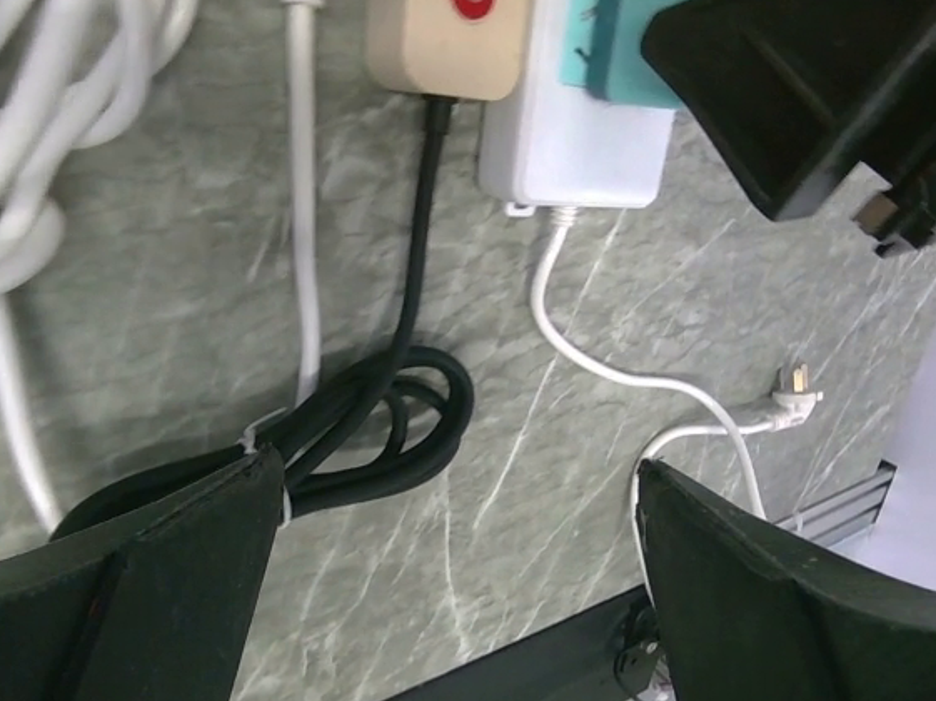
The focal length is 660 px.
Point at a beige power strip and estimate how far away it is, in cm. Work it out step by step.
Pixel: (449, 42)
Edges: (367, 44), (523, 44)
Span in the image = 523 − 367 = 156 px
Physical span ≈ 5.2 cm
Depth = focal length × physical span ÷ span in the image = 660 × 5.2 ÷ 156 = 22.0 cm
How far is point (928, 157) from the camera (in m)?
0.156
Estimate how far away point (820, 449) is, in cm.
56.2
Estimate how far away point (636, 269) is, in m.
0.340
